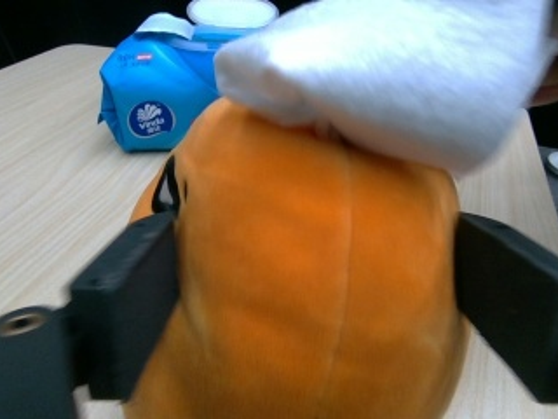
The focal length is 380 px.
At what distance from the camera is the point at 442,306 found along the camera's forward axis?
0.268 ft

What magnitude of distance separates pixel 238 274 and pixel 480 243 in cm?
5.2

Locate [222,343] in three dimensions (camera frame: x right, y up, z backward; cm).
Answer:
(-1.1, -2.7, -7.6)

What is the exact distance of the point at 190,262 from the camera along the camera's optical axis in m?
0.081

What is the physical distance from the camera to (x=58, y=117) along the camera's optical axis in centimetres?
36.1

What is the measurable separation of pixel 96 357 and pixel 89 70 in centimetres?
48.3

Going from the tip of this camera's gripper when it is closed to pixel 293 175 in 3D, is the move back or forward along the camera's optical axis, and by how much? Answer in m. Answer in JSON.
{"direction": "back", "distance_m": 0.037}

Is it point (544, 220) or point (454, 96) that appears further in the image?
point (544, 220)

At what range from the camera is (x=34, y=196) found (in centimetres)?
27.0

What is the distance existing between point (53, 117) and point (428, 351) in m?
0.394

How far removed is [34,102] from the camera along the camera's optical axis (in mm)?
388

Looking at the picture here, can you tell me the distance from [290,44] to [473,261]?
6.0 cm

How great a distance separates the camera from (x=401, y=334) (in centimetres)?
8.6

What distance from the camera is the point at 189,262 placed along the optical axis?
81 millimetres

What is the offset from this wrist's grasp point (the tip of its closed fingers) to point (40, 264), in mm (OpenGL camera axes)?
(-151, -26, -108)

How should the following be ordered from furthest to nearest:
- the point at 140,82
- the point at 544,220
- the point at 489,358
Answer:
the point at 140,82, the point at 544,220, the point at 489,358

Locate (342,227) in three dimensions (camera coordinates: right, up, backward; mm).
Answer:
(12, -4, -74)

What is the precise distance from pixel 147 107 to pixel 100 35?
1161 millimetres

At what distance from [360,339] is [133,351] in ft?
0.151

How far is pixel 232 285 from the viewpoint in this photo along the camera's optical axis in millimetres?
76

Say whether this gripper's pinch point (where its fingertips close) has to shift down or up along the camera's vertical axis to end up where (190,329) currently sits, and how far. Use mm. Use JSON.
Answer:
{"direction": "down", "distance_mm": 19}

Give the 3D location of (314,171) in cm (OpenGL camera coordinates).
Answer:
(0.7, 0.7, -7.5)

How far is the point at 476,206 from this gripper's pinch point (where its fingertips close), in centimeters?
19.5

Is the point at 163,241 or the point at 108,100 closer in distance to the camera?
the point at 163,241

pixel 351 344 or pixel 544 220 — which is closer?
pixel 351 344

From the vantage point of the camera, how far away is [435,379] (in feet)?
0.260

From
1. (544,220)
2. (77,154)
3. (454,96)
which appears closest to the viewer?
(454,96)
